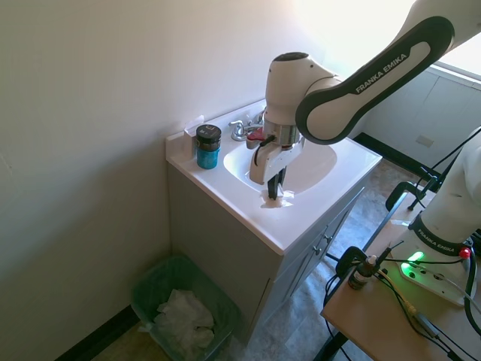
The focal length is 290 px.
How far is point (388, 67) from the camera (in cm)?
44.9
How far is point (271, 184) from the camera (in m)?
0.73
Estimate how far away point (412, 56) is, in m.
0.44
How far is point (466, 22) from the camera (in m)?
0.42
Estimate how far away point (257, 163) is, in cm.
63.0
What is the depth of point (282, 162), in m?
0.70
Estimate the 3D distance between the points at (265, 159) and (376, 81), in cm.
25.3
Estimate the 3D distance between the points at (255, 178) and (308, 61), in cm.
26.1
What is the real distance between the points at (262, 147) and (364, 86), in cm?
22.6
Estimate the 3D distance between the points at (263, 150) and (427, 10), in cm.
35.1
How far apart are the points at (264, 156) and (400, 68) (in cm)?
28.8
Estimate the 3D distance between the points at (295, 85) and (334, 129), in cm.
13.1
